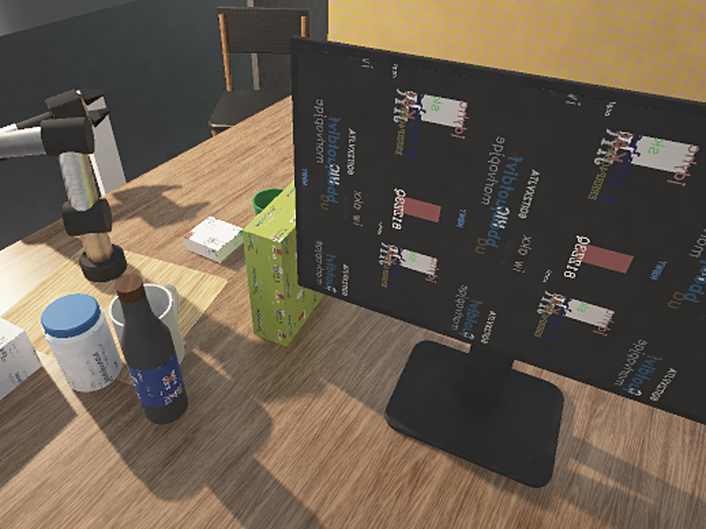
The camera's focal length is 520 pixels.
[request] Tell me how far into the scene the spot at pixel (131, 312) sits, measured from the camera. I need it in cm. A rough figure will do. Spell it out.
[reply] Fifty-eight centimetres
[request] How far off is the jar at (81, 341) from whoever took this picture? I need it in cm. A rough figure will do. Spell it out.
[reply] Sixty-six centimetres
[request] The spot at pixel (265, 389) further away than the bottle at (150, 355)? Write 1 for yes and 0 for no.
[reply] 1
